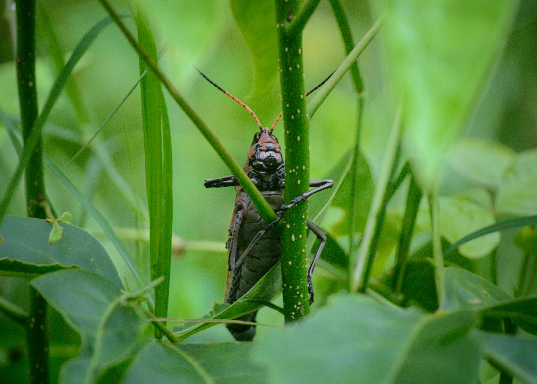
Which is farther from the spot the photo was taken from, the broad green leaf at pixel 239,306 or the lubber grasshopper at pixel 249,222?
The lubber grasshopper.
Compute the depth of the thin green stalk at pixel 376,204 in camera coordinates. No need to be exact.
Roughly 5 inches.
